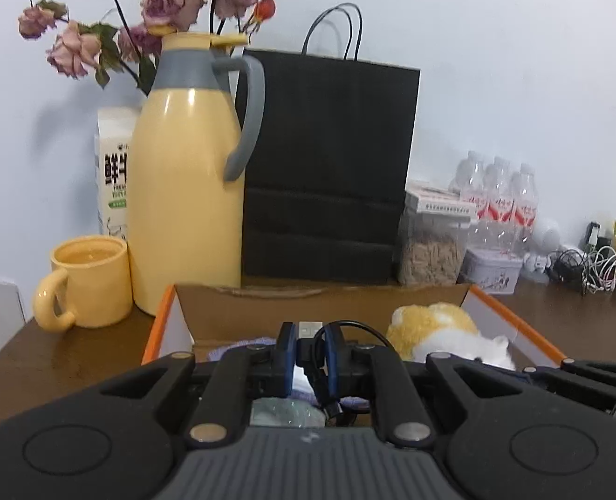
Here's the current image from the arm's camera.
The milk carton at 113,172 is how far from the camera in mm?
About 389 mm

Along the camera's depth axis, how much farther is the surface at 429,148 than the yellow mug at 88,280 in mm?
About 271 mm

I'd like to know which is nearer the camera: the orange cardboard box at 160,331 or the black paper bag at 328,168.
The orange cardboard box

In this picture, how far from the camera is the cereal jar at 435,242 in mm?
About 501 mm

Compute the depth of the yellow thermos jug at 188,177 in camera coordinates. Answer in mm.
About 323 mm

Out of the surface at 208,353 and the surface at 448,229, which is closer in?
The surface at 208,353

What's the camera's distance to the surface at 417,162 in mm?
About 586 mm

